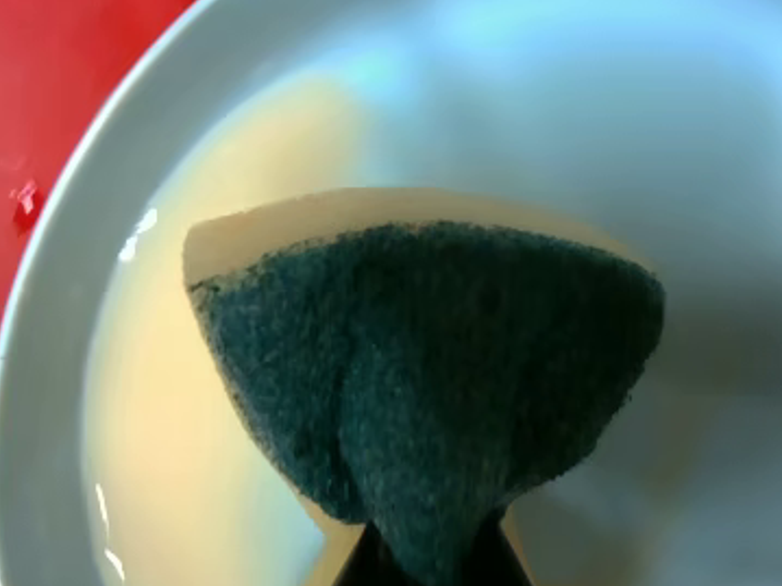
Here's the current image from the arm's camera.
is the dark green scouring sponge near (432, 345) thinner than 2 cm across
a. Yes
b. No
b. No
